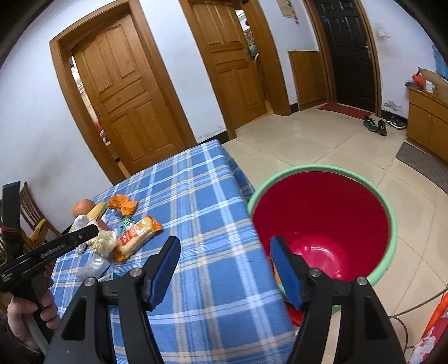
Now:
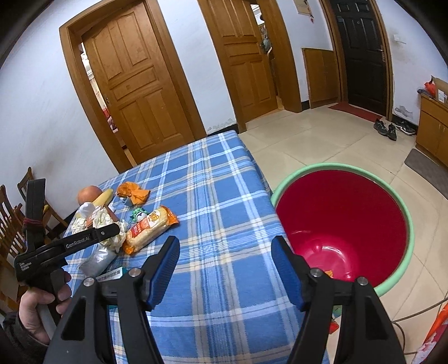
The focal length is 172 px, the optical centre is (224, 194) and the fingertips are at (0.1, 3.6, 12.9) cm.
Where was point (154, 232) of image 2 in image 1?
[141, 239]
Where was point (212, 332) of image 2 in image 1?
[190, 328]
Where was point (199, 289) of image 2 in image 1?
[179, 289]
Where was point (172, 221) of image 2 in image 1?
[157, 228]
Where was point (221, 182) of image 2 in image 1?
[201, 191]
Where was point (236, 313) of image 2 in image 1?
[210, 311]
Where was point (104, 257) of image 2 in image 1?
[100, 265]
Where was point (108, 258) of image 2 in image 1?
[102, 265]
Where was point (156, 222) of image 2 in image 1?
[142, 230]
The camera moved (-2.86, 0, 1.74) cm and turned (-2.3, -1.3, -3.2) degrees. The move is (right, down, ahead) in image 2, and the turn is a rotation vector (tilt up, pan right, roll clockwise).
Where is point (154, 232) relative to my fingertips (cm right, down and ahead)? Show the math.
Match in image 1: (141, 239)
Lens distortion: too large to triangulate
Estimated depth: about 22.8 cm
Right of the camera: about -10.1 cm
Down from the camera: about 5.4 cm
From the fingertips = (right, down, depth) - fingertips = (-10.1, 5.4, 22.8) - (0.1, 3.6, 12.9) = (-10.2, 1.8, 9.9) cm
Would closing now pinch that exact spot? no
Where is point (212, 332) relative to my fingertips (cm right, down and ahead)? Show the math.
Match in image 1: (190, 328)
Lens distortion: too large to triangulate
Estimated depth: about 12.5 cm
Right of the camera: about -1.1 cm
Down from the camera: about 13.1 cm
From the fingertips = (right, down, depth) - fingertips = (-1.1, 13.1, 12.5) - (0.1, 3.6, 12.9) = (-1.2, 9.5, -0.4) cm
Would closing now pinch that exact spot? no
